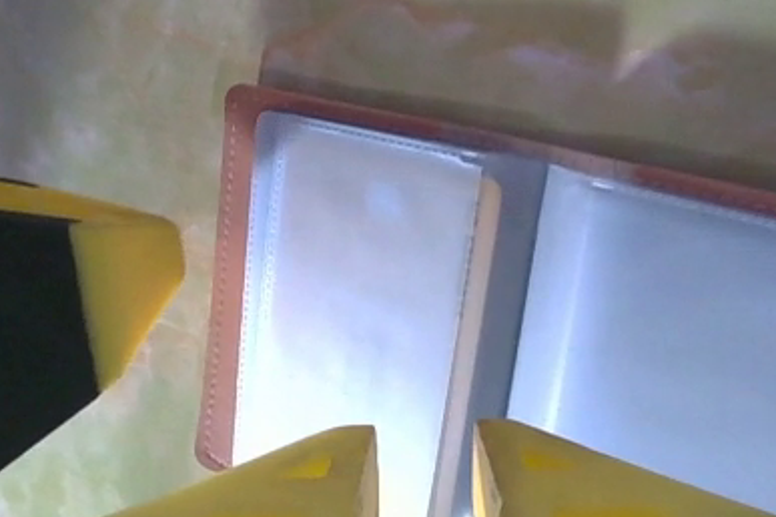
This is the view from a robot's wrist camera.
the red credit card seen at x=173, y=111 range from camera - not in frame
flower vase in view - no
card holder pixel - x=704, y=357
